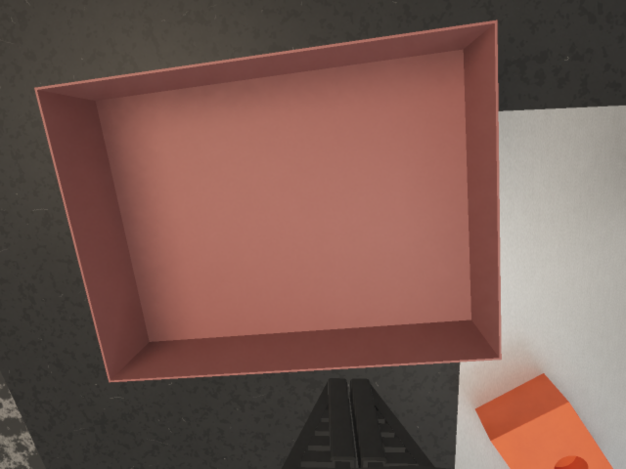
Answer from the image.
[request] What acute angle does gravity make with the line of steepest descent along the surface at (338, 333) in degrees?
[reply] 1
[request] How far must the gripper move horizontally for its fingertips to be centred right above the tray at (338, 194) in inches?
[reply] 2.6
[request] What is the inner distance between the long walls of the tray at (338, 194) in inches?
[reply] 11.3
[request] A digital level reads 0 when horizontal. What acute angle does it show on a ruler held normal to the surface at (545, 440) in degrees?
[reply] 90
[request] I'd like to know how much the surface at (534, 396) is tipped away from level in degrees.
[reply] 90
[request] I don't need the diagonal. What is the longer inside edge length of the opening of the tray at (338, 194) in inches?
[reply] 15.3
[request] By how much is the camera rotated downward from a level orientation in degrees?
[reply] 76
